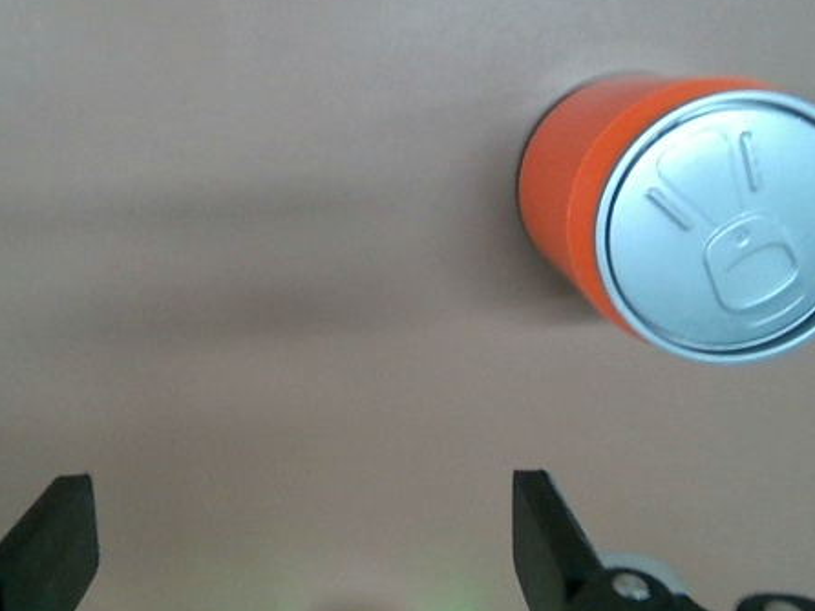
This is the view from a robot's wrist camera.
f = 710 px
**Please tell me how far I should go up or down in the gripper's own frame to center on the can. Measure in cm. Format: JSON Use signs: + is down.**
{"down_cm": -4.0}

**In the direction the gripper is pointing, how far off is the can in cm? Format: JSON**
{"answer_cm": 25.6}

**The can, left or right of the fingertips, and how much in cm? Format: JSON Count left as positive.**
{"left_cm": -22.2}

